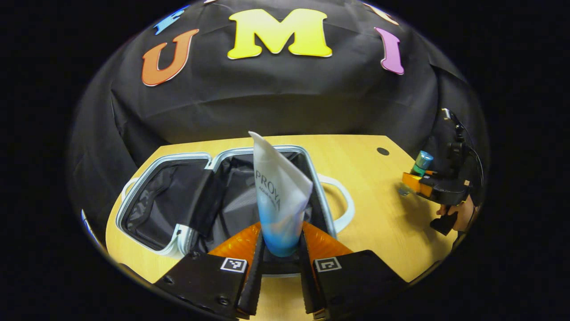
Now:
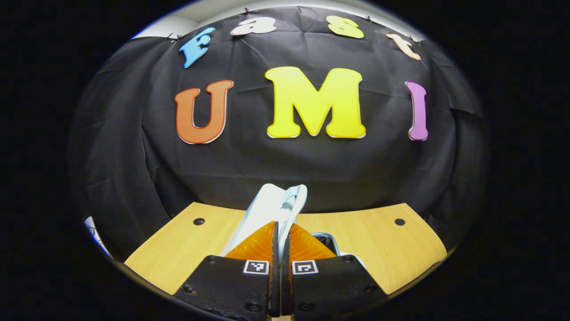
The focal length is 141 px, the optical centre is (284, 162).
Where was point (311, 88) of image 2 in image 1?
[273, 21]
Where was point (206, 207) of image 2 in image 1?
[172, 147]
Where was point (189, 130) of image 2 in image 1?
[152, 75]
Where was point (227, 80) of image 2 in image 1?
[193, 29]
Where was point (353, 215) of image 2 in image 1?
[327, 139]
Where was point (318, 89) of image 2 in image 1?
[280, 21]
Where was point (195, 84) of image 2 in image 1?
[163, 41]
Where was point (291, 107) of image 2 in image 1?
[253, 35]
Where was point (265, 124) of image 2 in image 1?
[226, 51]
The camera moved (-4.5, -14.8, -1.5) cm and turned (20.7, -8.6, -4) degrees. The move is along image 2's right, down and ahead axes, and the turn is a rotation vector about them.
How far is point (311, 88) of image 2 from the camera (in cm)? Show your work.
Same point in image 1: (273, 21)
Lens distortion: too large to triangulate
Estimated depth ≈ 39.5 cm
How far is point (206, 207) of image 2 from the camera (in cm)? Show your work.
Same point in image 1: (172, 147)
Lens distortion: too large to triangulate
Estimated depth ≈ 54.0 cm
